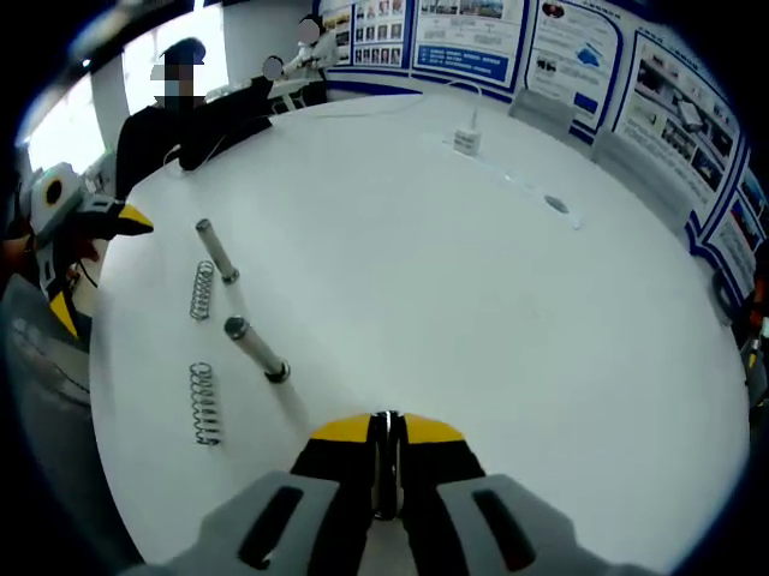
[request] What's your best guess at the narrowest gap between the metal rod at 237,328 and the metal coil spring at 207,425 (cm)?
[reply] 4 cm
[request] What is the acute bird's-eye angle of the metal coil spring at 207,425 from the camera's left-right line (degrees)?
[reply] 72°
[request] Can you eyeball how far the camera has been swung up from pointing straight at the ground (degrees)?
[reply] 38°
